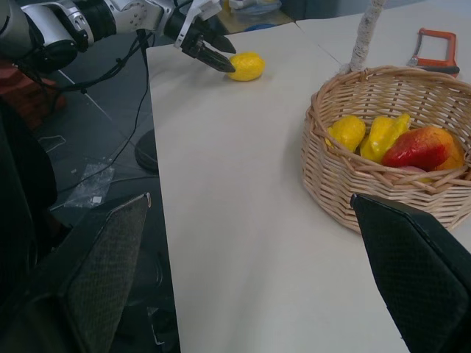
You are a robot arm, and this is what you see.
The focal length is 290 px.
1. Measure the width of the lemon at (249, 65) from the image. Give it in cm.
5.4 centimetres
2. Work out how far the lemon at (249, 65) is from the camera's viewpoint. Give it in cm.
49.6 centimetres
